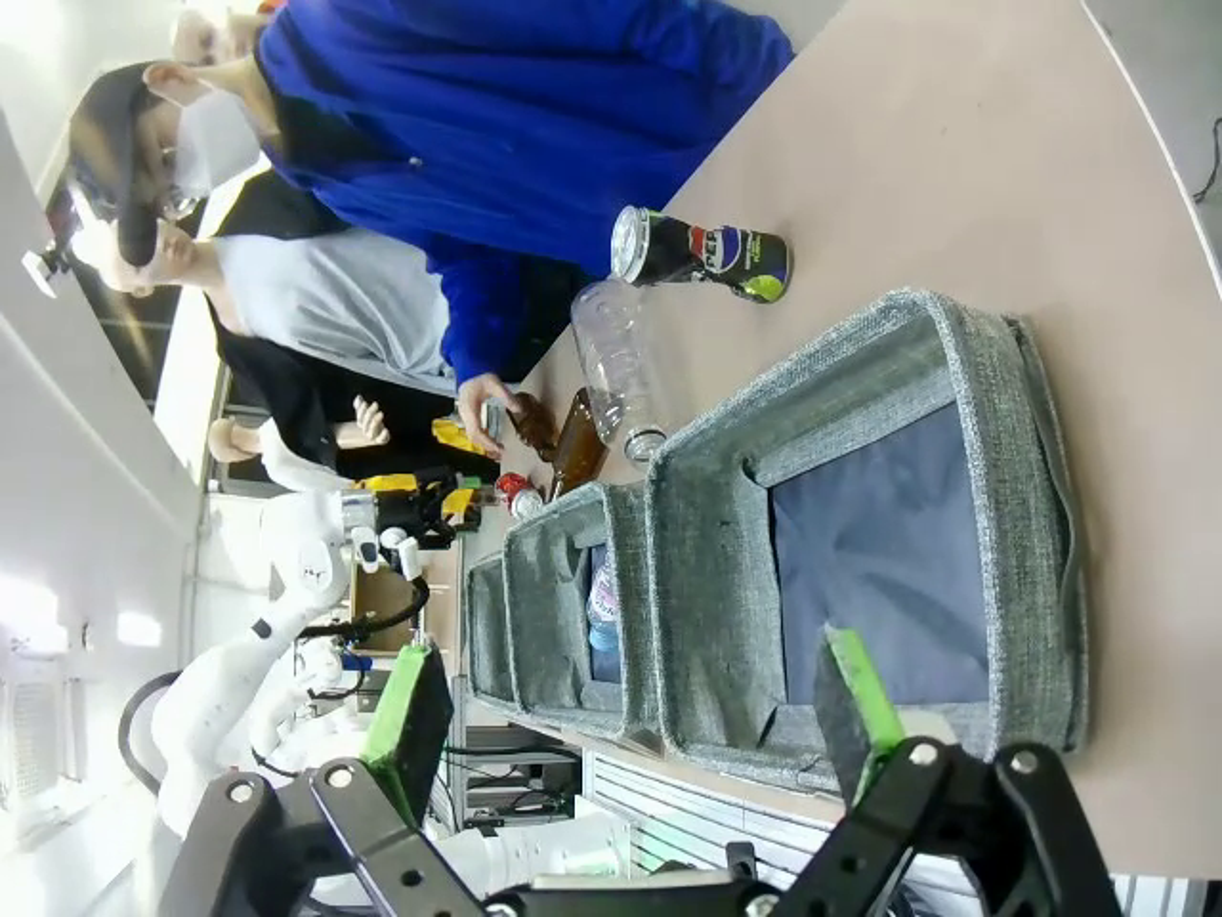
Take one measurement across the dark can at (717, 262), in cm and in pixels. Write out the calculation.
Real size: about 13.9 cm
Edge pixels: (611, 241), (789, 277)
Size in pixels = sqrt((789 - 611)^2 + (277 - 241)^2) = 182 px
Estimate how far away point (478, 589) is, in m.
1.09
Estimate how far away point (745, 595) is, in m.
0.50
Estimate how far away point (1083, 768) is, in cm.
25.0
